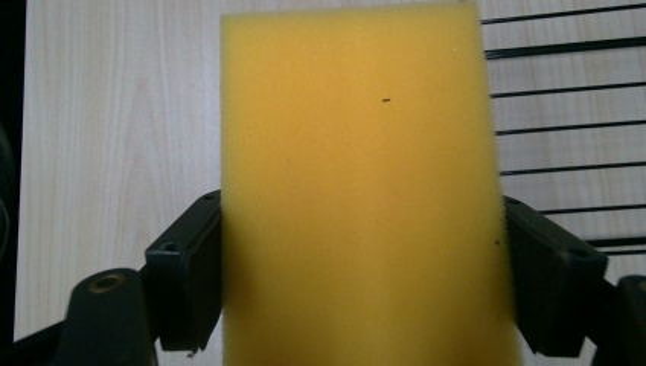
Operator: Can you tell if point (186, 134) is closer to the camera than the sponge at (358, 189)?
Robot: No.
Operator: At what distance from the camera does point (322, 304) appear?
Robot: That's 7.3 cm.
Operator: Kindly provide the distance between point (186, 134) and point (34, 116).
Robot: About 9.2 cm apart.
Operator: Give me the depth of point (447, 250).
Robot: That's 7.4 cm.
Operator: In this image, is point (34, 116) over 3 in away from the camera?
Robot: Yes.
